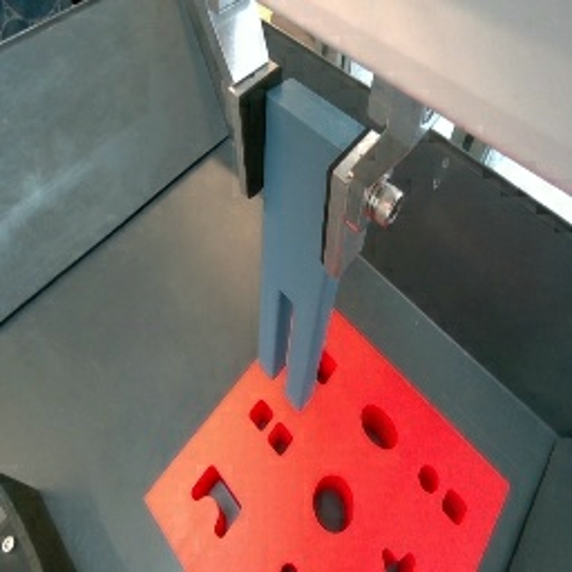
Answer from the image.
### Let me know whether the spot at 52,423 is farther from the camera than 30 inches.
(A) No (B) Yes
(A) No

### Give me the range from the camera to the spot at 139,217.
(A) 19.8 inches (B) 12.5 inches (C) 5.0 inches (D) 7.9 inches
(A) 19.8 inches

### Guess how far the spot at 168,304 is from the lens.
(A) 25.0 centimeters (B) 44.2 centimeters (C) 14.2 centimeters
(B) 44.2 centimeters

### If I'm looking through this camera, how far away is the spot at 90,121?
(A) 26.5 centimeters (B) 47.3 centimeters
(B) 47.3 centimeters

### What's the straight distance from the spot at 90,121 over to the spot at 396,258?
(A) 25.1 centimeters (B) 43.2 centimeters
(B) 43.2 centimeters

